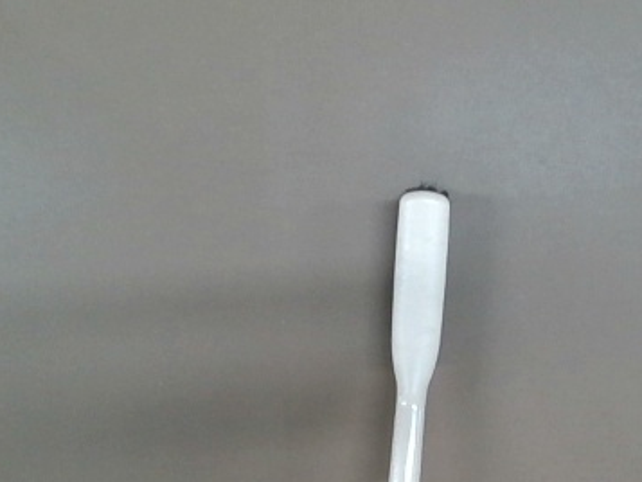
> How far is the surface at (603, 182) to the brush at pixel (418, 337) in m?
approx. 0.195 m
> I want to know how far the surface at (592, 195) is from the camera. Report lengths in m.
approx. 0.544 m
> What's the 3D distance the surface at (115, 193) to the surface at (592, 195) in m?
approx. 0.390 m
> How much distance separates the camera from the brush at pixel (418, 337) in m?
approx. 0.525 m
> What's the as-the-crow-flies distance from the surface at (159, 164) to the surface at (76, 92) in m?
approx. 0.086 m
